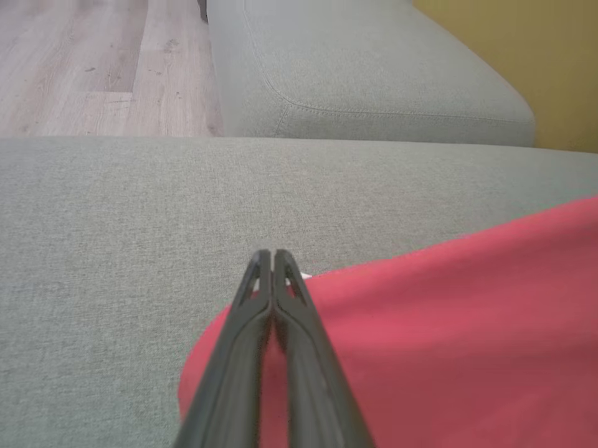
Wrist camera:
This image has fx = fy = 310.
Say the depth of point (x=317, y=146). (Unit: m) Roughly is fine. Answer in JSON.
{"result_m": 0.33}
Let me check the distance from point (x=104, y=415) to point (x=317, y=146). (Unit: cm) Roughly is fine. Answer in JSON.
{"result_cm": 29}
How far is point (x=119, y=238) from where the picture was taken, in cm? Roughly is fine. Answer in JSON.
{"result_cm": 20}
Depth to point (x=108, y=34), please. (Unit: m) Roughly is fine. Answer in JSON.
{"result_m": 1.15}
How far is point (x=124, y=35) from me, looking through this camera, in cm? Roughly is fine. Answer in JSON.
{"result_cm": 117}
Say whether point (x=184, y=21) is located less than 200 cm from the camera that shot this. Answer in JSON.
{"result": true}
